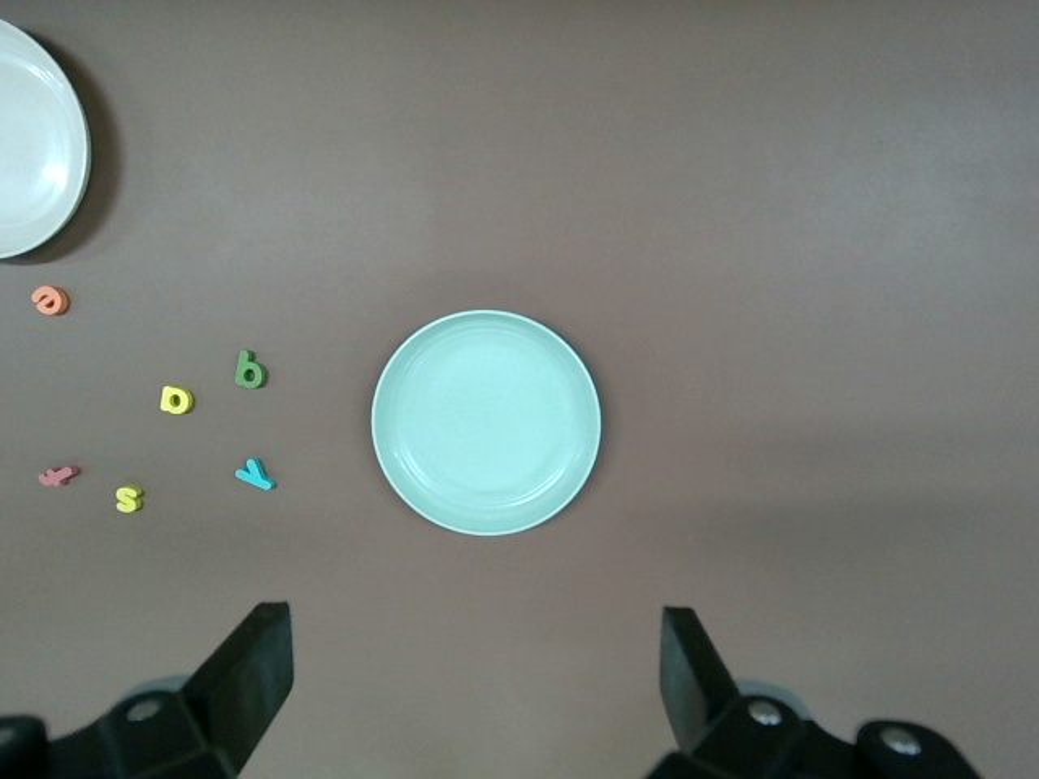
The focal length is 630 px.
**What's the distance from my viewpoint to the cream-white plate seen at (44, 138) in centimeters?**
roughly 53.5 centimeters

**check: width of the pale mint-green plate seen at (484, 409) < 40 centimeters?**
yep

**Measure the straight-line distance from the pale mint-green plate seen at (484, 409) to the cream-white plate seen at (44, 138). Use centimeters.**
roughly 44.4 centimeters

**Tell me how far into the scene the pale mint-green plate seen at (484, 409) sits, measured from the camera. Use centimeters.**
roughly 56.1 centimeters

